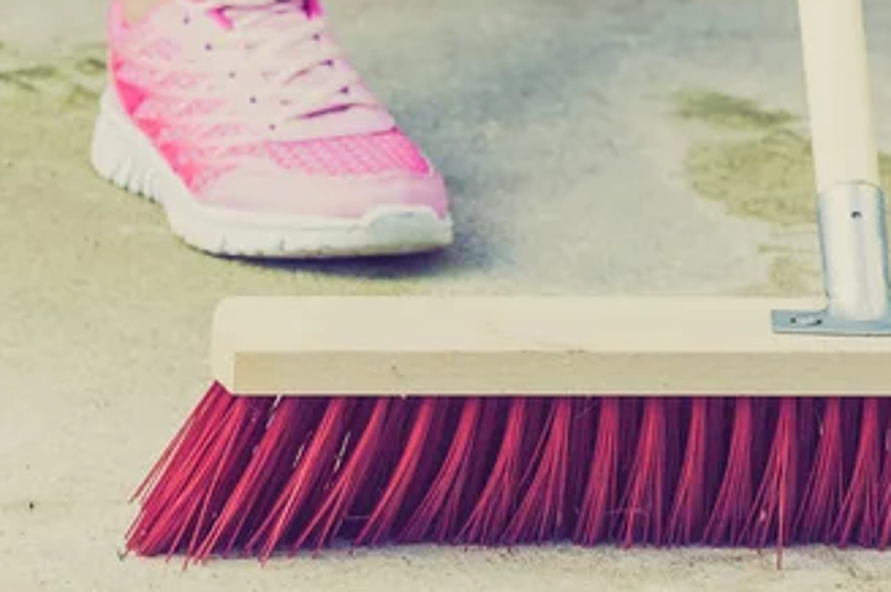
the surface at (14, 243) to the white rubber sole located at (253, 226) straight line = 0.16 m
depth reading for the white rubber sole located at (253, 226) = 3.07 m
distance the surface at (1, 237) to the surface at (259, 93) = 0.20 m
the surface at (259, 93) distance from lens = 3.15 m
depth to the surface at (55, 69) = 3.41 m
the surface at (1, 237) camera depth = 3.10 m
